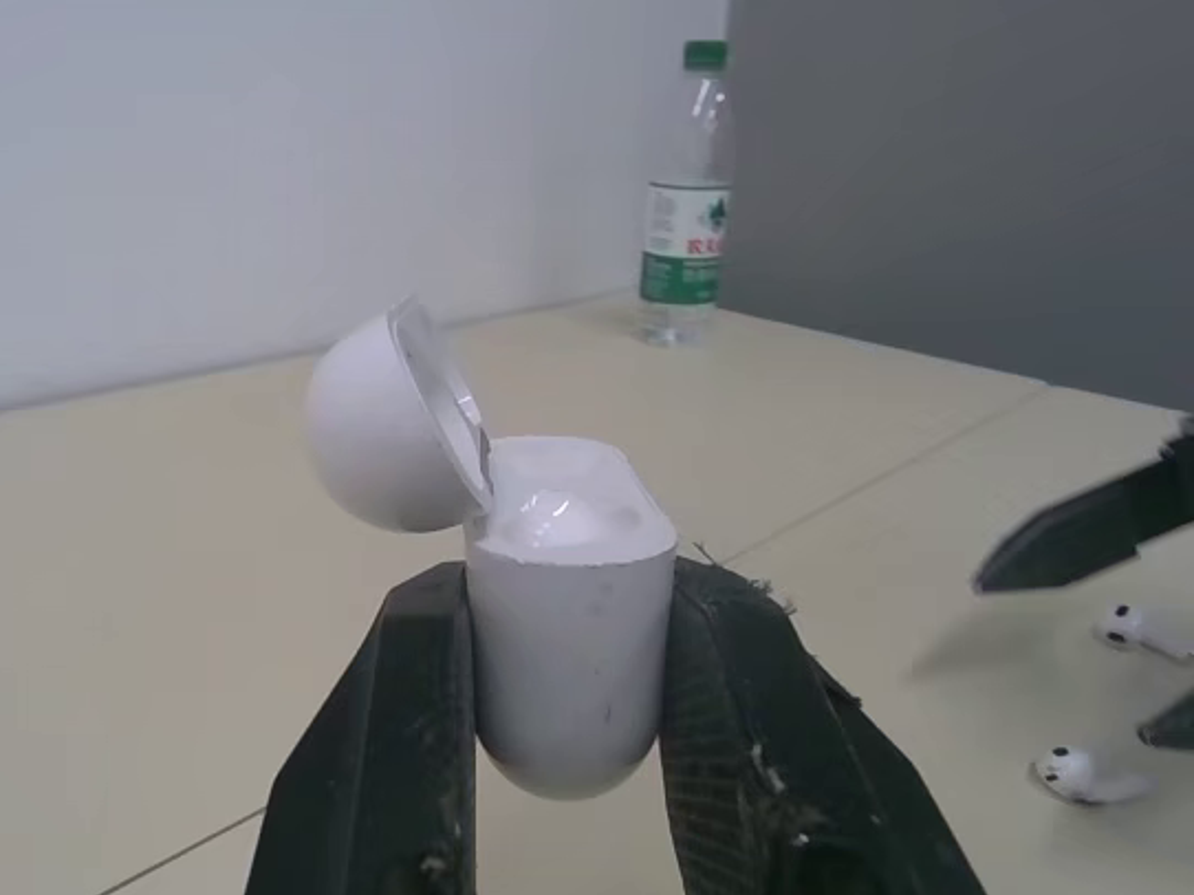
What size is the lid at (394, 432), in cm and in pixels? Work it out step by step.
Actual size ≈ 2.0 cm
Edge pixels: (347, 337), (441, 527)
Apparent size = √((441 - 347)² + (527 - 337)²) = 212 px
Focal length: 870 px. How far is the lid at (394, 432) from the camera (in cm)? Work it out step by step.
Distance from the camera = focal length × actual size / apparent size = 870 × 2.0 / 212 = 8.2 cm
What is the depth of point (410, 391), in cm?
7.6
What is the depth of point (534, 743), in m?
0.083
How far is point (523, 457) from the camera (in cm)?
8.7
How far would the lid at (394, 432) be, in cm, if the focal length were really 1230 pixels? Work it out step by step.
Distance from the camera = focal length × actual size / apparent size = 1230 × 2.0 / 212 = 11.6 cm
